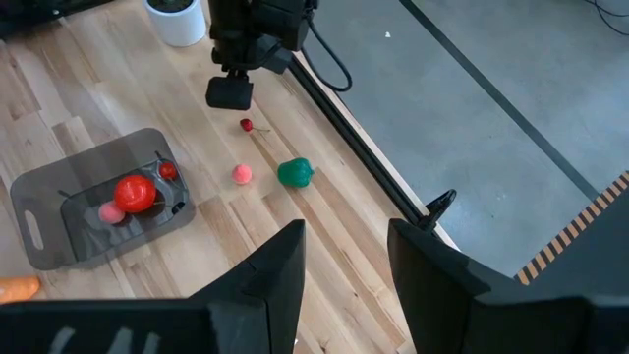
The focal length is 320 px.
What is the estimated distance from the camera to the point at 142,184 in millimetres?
467

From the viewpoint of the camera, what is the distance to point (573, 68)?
1986 millimetres

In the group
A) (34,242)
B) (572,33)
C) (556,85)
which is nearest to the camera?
(34,242)

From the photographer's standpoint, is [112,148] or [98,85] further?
[98,85]

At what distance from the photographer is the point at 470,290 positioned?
6.0 cm

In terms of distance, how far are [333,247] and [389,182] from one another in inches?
5.86

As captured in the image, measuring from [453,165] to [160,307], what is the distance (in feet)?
5.64

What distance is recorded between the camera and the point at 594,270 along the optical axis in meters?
1.46

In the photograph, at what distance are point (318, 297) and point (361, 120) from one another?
50.44 inches

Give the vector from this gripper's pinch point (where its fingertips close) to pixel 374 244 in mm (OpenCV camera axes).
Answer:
(78, 89, 410)

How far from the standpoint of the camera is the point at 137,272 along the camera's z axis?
46.0 cm

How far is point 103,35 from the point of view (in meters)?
0.61

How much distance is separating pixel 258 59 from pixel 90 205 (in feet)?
1.12

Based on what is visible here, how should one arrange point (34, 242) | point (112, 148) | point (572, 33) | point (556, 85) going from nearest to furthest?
point (34, 242) < point (112, 148) < point (556, 85) < point (572, 33)

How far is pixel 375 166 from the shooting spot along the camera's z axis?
1.838 feet

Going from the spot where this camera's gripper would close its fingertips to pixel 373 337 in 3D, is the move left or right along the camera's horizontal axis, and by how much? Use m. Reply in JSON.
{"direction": "right", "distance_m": 0.068}

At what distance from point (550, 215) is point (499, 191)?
10.87 inches

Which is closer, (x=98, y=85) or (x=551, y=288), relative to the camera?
(x=98, y=85)

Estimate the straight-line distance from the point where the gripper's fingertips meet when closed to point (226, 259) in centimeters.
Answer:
41.8

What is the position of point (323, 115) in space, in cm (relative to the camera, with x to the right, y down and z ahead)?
(0.6, -11.7, 60.0)

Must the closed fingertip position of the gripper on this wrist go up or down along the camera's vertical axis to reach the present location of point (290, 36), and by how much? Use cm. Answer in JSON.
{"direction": "up", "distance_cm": 19.9}

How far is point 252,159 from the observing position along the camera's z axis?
55.0 centimetres

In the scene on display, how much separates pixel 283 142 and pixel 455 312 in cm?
52.3

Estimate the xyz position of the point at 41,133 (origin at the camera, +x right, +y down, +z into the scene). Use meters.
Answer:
(-0.461, -0.074, 0.520)

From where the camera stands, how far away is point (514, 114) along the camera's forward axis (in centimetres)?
178.7

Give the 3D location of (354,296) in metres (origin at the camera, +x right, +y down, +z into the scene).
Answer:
(0.051, 0.181, 0.486)

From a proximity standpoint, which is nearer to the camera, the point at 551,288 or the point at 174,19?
the point at 174,19
